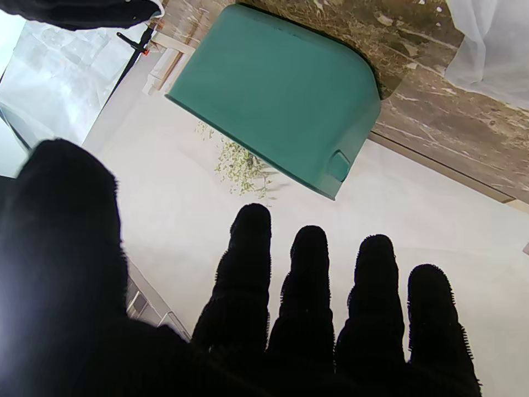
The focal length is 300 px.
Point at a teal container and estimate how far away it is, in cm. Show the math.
Pixel: (276, 84)
Opposite edges: (249, 149), (322, 36)
Size in pixels = √((322 − 249)² + (149 − 36)²) = 135 px
Physical size ≈ 14.0 cm
Distance from the camera = focal length × physical size ÷ size in pixels = 300 × 14.0 ÷ 135 = 31.1 cm
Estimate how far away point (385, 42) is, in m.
0.27
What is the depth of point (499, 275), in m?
0.51
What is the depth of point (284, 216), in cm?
72.1
